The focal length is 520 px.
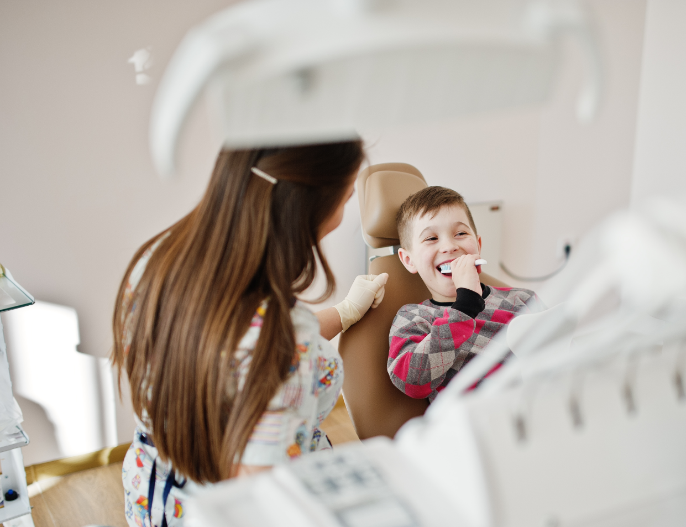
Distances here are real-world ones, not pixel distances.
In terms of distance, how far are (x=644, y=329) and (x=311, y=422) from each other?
0.41 metres

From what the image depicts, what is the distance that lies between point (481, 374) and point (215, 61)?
0.27 metres

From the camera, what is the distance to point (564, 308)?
1.15ft

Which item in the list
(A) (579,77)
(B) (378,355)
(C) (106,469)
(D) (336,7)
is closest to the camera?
(D) (336,7)

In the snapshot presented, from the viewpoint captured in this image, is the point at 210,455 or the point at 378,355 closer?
the point at 210,455

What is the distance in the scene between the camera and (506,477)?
1.11 feet

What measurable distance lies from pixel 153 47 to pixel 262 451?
1.47m

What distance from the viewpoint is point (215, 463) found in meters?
0.67

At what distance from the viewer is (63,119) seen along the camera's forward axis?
156 centimetres

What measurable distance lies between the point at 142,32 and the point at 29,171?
548 mm

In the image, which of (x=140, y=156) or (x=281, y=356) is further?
(x=140, y=156)

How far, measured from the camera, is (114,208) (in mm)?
1677

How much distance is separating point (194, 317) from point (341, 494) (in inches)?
13.6

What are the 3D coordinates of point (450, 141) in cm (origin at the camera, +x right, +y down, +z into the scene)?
(45, -52, 219)

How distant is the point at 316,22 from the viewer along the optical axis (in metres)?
0.25

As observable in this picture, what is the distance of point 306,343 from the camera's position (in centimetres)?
66

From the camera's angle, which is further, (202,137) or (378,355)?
(202,137)

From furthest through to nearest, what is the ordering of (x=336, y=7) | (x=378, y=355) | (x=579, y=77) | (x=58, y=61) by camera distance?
1. (x=579, y=77)
2. (x=58, y=61)
3. (x=378, y=355)
4. (x=336, y=7)

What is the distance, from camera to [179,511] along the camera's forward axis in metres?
0.77

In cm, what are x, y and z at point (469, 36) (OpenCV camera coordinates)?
(6, -12, 26)

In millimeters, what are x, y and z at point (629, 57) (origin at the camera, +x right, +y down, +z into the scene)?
(1339, -960, 2418)

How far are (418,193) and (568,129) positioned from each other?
1413 millimetres

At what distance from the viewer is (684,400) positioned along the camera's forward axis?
395 mm
